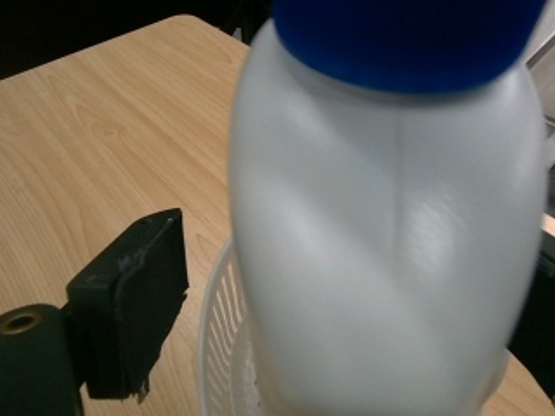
the spot at pixel (231, 85) camera range: 41 cm
the spot at pixel (26, 143) camera range: 36 cm
the spot at pixel (11, 285) camera range: 27 cm
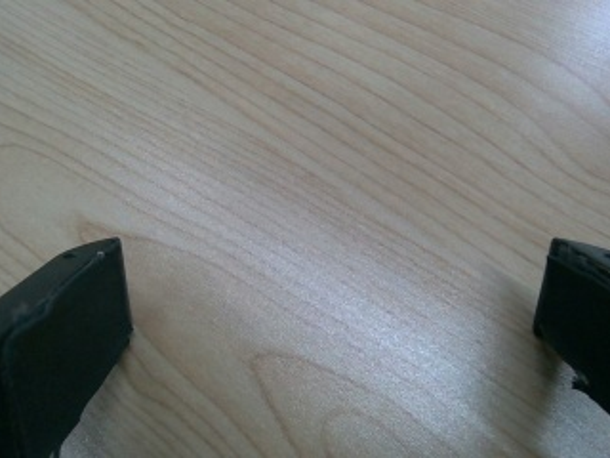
the spot at pixel (517, 170) camera range: 12 cm
the spot at pixel (380, 42) camera range: 14 cm
the spot at pixel (145, 378) camera range: 9 cm
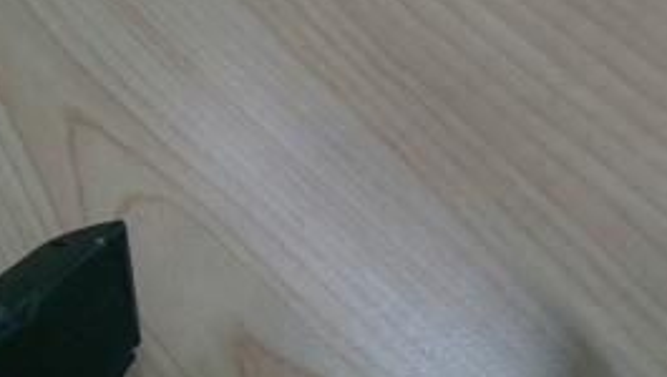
the spot at pixel (602, 232) camera range: 12 cm
the spot at pixel (507, 167) camera range: 13 cm
the spot at pixel (386, 71) camera range: 15 cm
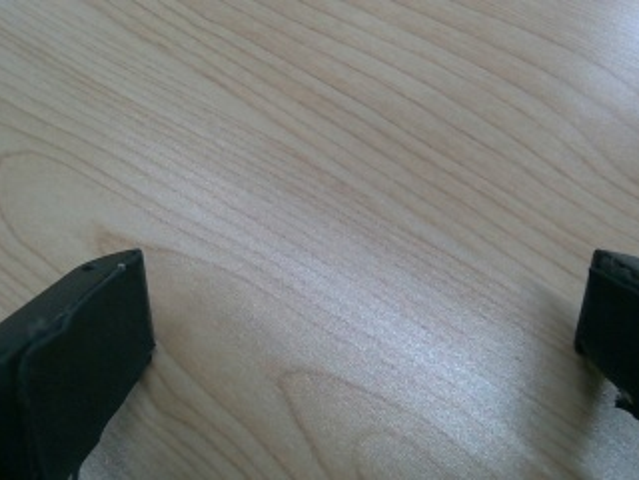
the spot at pixel (528, 117) camera range: 12 cm
the spot at pixel (158, 267) camera range: 10 cm
the spot at pixel (484, 391) camera range: 9 cm
